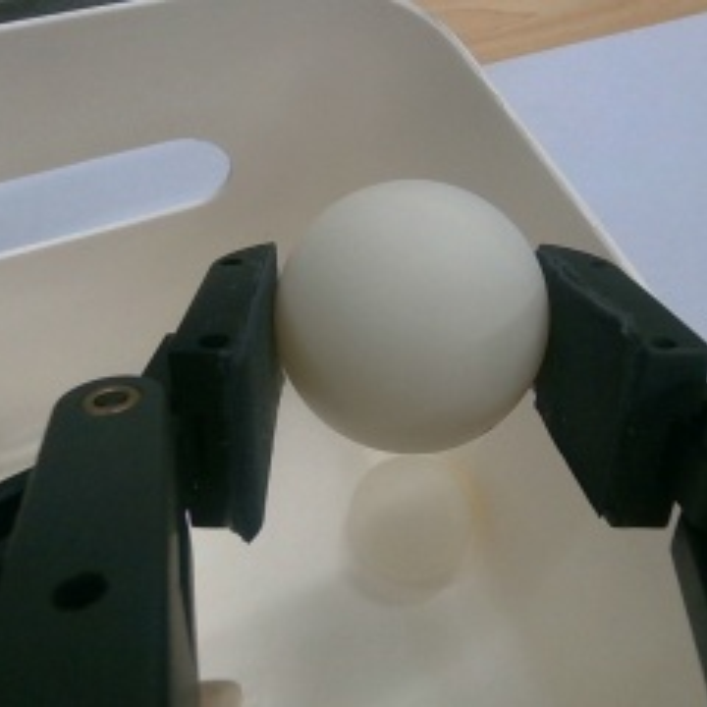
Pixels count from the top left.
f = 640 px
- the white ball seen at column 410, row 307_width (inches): 1.7
